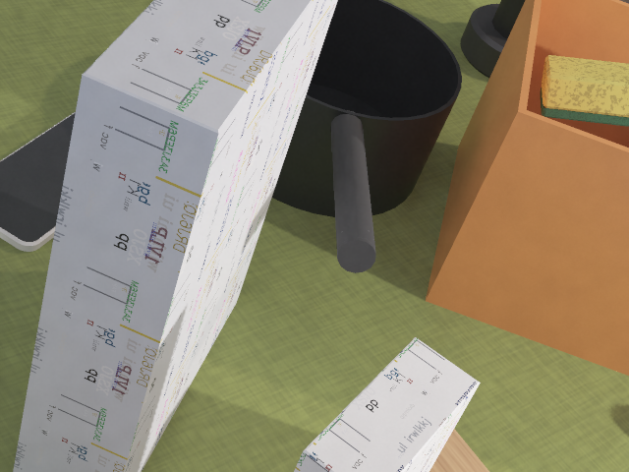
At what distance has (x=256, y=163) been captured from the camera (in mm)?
565

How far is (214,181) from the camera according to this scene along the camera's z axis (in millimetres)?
467

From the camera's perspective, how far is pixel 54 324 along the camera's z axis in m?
0.521

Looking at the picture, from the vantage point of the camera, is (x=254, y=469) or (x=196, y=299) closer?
(x=196, y=299)

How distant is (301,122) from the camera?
0.796 meters

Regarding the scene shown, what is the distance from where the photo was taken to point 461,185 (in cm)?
84.6

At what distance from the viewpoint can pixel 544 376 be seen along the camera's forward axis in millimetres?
787

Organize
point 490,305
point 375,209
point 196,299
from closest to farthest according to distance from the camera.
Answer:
point 196,299 < point 490,305 < point 375,209

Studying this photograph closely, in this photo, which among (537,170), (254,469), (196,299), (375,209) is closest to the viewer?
(196,299)

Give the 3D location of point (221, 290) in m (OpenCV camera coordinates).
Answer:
(-0.052, 0.031, 0.648)

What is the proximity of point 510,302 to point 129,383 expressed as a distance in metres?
0.345

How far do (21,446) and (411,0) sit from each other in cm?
68.2

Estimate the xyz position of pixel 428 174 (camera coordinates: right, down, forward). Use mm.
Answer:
(91, -49, 921)

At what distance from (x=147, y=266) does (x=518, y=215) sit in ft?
1.100

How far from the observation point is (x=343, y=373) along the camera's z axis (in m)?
0.738

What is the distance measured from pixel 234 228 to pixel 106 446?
0.126 m

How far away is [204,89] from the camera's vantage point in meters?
0.447

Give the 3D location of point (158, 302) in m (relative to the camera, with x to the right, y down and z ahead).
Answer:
(-0.067, 0.028, 0.492)

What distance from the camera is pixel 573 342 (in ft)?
2.637

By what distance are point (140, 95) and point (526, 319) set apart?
1.440 feet

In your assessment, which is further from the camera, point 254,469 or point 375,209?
point 375,209

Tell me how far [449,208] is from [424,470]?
0.353 metres
